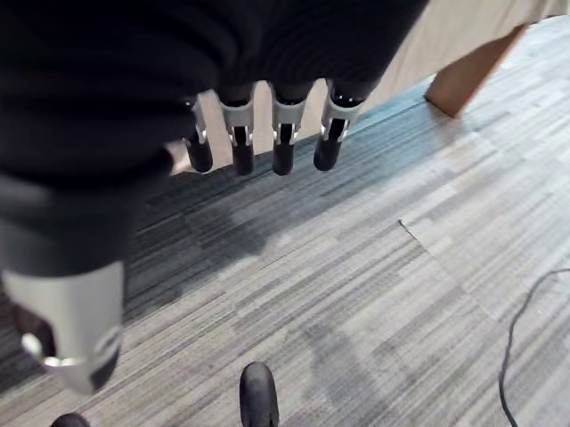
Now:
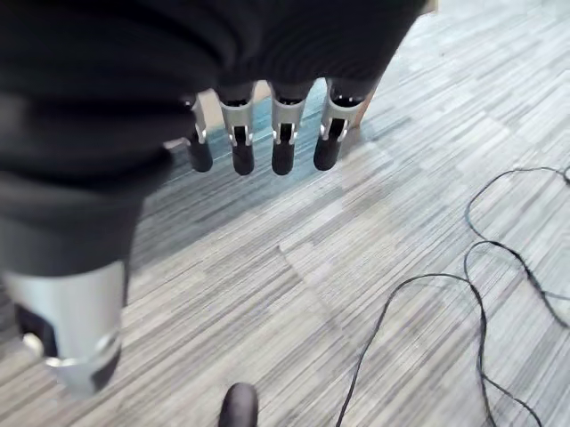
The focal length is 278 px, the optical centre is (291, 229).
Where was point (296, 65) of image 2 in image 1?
on the gripper
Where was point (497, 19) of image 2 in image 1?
out of view
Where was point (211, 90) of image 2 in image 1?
on the gripper
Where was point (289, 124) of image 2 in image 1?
on the gripper
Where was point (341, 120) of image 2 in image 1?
on the gripper
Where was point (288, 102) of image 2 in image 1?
on the gripper
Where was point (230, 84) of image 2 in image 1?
on the gripper
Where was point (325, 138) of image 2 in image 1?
on the gripper
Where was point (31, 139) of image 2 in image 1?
out of view
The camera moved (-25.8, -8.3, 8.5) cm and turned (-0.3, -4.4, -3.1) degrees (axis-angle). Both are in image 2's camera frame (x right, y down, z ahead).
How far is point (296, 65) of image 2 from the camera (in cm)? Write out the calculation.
In image 1: it moves with the camera, so can't triangulate
Depth by eye ≈ 7.5 cm
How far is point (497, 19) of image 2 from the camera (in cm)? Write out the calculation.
In image 1: out of view, so can't triangulate
Depth by eye ≈ 4.3 cm
